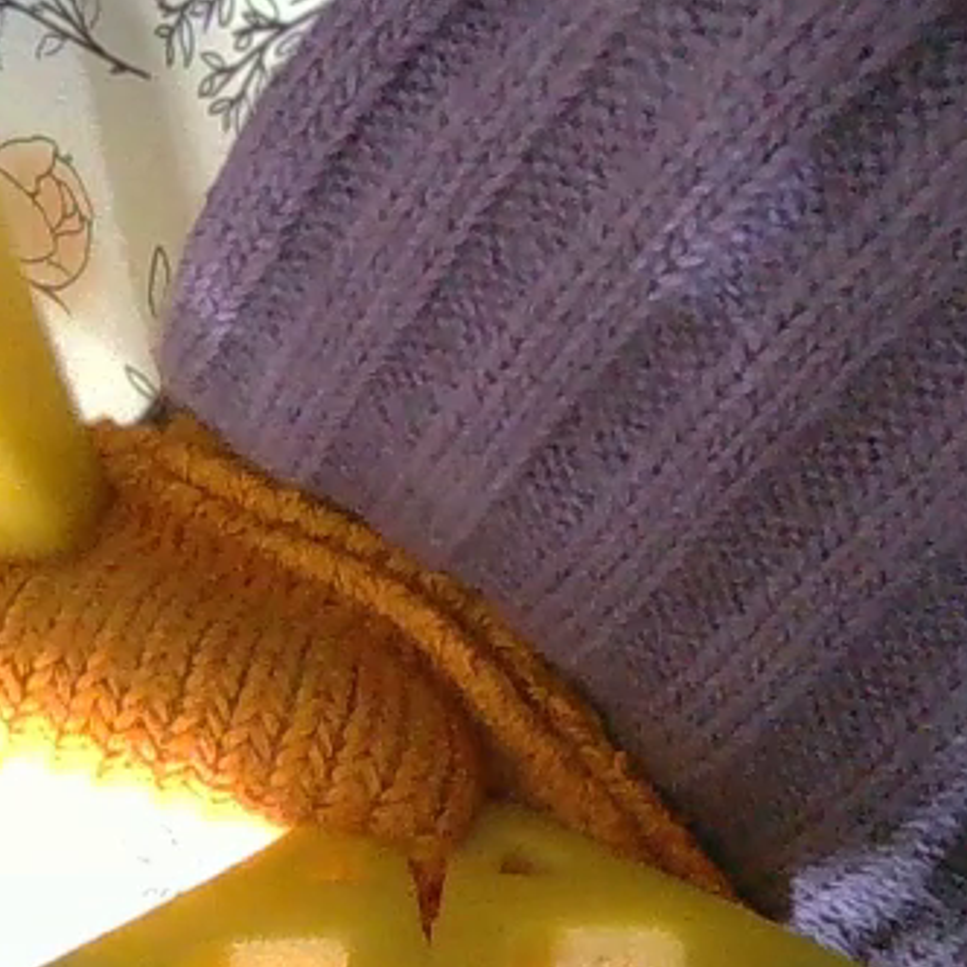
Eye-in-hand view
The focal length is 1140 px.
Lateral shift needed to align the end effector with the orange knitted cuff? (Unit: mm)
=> 14 to the left
